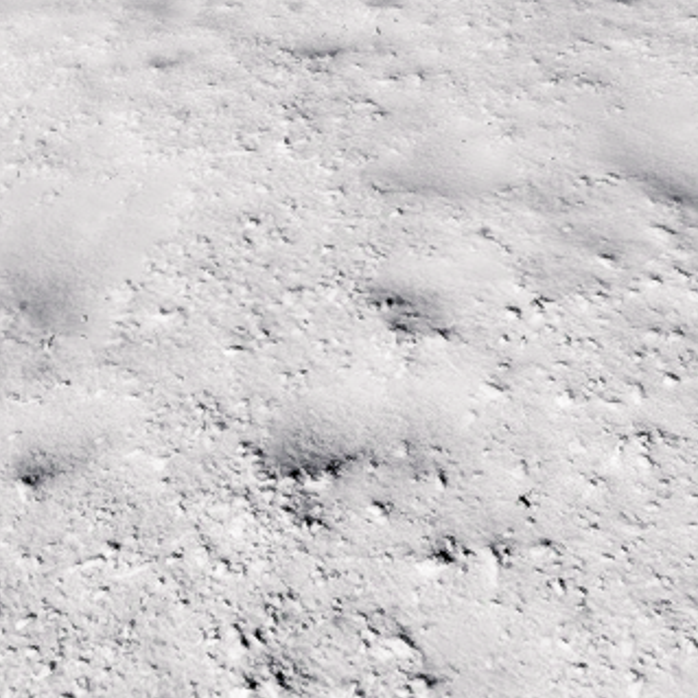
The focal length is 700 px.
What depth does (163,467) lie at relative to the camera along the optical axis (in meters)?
3.70

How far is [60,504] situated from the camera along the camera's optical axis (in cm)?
370

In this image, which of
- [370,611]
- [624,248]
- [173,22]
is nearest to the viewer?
[370,611]

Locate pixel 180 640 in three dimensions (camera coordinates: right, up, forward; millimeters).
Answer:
(-682, -1231, 3070)

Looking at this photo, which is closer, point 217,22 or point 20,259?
point 20,259

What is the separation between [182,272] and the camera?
469cm

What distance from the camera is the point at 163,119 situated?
6013 mm

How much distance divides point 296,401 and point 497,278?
1.37 metres

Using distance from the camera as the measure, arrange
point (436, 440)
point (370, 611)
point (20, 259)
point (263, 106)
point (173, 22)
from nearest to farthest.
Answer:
point (370, 611), point (436, 440), point (20, 259), point (263, 106), point (173, 22)

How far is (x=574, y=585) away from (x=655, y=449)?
787 mm

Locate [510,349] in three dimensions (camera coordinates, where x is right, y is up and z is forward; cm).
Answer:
(89, 0, 369)

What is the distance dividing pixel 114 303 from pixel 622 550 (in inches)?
131

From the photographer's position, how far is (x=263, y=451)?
3.62 meters

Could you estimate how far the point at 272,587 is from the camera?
3120 millimetres

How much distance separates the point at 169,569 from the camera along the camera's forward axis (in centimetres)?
330

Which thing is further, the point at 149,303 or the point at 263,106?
the point at 263,106

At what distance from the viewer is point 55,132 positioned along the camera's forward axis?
617cm

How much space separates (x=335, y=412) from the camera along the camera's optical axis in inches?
145

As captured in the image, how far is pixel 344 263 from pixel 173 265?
1.12 metres

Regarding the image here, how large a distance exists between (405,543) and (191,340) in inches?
73.4

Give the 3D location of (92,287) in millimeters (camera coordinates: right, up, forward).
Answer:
(-1548, 372, 4775)

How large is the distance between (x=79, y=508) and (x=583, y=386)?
100 inches

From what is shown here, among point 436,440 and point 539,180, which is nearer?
point 436,440
